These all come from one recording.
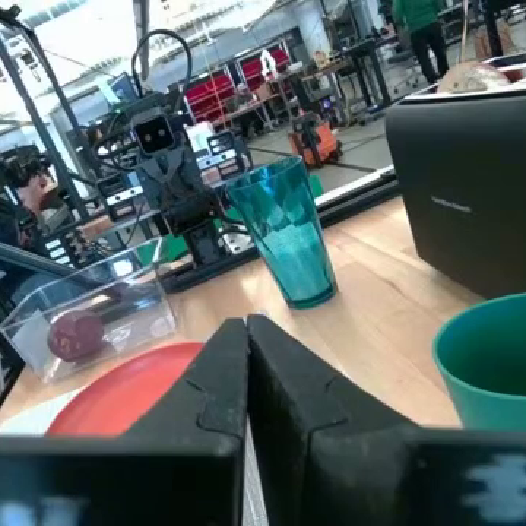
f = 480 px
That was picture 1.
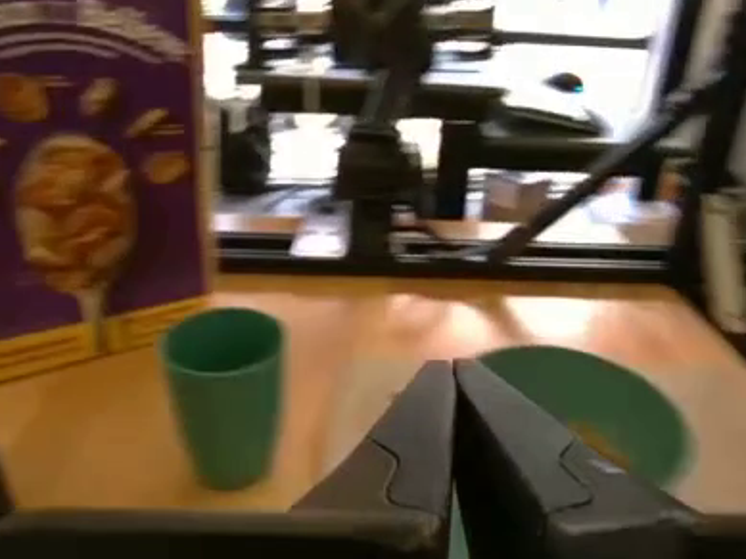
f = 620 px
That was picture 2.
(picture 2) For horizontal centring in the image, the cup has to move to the right.
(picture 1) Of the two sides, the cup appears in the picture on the right.
